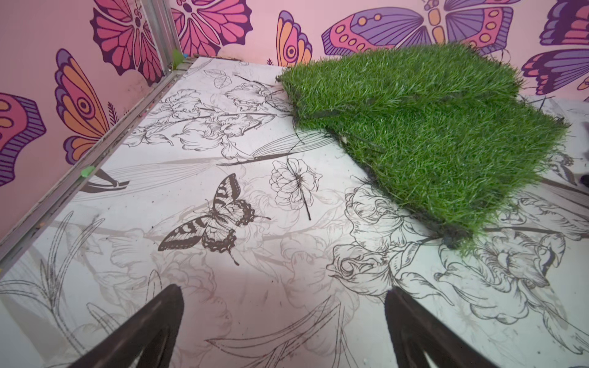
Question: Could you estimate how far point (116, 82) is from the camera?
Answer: 32.0 centimeters from the camera.

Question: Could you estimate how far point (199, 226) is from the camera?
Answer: 18.5 centimeters from the camera.

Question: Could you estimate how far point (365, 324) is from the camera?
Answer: 14.5 centimeters from the camera.

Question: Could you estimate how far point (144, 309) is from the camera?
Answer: 7.7 centimeters from the camera.

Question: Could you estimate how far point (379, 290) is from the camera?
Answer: 15.9 centimeters from the camera.

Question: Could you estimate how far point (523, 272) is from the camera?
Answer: 17.4 centimeters from the camera.

